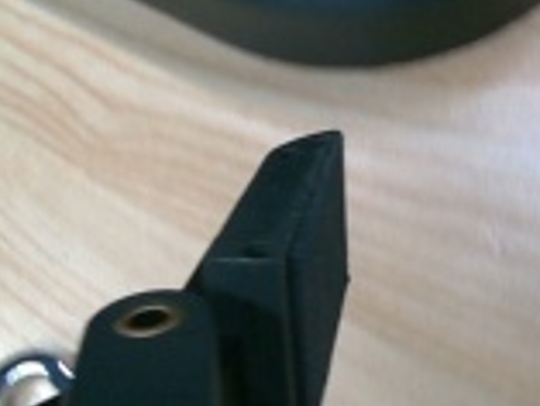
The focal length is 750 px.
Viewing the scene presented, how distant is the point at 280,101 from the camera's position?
19.6 cm

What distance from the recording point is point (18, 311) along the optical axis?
19.8 centimetres

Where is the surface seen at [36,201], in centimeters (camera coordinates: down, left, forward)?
(-0.1, 5.7, 20.6)

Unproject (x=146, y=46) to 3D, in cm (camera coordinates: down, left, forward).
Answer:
(-4.2, 3.2, 21.1)

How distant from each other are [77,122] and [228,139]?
4.2cm

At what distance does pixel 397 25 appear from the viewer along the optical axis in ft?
0.56

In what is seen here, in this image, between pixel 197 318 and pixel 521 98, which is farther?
pixel 521 98

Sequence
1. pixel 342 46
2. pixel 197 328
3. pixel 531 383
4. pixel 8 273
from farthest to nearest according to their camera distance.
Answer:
pixel 8 273 → pixel 342 46 → pixel 531 383 → pixel 197 328

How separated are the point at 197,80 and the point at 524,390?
0.372 feet

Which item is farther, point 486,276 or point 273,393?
point 486,276

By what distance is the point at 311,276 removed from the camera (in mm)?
83

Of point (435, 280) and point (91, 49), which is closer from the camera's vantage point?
point (435, 280)

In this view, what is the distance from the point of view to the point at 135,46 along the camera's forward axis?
21.2 cm

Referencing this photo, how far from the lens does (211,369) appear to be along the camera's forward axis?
0.220 ft

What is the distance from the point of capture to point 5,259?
204 millimetres

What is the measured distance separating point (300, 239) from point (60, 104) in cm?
14.7

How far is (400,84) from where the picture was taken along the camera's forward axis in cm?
18.7

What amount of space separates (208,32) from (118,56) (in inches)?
1.03

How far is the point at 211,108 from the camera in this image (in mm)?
200

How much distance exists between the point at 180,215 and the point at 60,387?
0.05m

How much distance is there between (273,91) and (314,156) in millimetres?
102

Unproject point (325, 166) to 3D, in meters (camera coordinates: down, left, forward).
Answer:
(-0.005, -0.007, 0.095)

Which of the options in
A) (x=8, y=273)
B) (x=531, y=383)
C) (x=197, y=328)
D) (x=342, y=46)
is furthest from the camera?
(x=8, y=273)
